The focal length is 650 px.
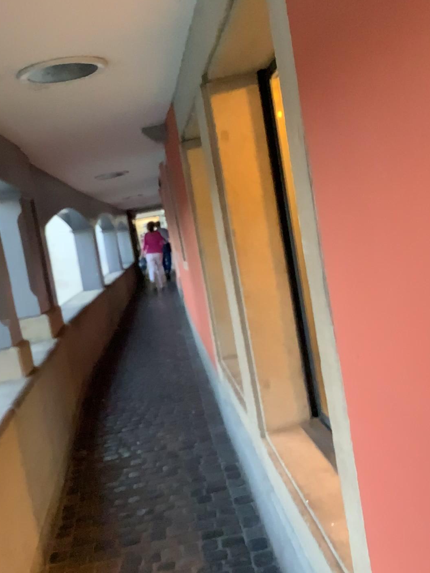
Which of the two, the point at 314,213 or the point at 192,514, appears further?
the point at 192,514

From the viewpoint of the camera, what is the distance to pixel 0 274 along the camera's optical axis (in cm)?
356

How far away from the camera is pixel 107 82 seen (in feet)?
9.80

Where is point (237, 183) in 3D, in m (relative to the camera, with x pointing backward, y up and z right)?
(-2.47, 0.39, 0.09)

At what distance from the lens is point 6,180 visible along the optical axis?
13.0ft

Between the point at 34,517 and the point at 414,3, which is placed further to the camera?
the point at 34,517

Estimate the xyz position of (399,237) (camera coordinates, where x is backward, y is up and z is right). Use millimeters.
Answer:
(-783, 57, 218)

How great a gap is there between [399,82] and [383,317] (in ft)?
1.02

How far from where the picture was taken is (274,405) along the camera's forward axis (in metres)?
2.54

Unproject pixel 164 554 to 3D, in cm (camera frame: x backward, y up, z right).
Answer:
(-278, -116, -22)

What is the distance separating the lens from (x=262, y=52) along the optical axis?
6.31 feet

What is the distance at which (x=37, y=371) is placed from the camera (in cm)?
392

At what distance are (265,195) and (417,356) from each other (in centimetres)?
176

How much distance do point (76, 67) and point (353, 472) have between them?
2065 millimetres

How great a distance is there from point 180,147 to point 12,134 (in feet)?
3.32

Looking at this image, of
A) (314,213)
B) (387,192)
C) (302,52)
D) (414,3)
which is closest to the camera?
(414,3)

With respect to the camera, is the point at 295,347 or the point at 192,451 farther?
the point at 192,451

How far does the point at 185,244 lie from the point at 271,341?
1.91 meters

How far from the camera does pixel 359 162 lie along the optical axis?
34.6 inches

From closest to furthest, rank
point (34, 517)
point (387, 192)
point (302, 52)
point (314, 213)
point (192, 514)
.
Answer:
point (387, 192) < point (302, 52) < point (314, 213) < point (34, 517) < point (192, 514)

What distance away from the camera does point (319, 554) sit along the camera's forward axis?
5.71ft

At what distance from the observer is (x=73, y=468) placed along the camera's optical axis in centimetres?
400

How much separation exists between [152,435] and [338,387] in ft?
11.2
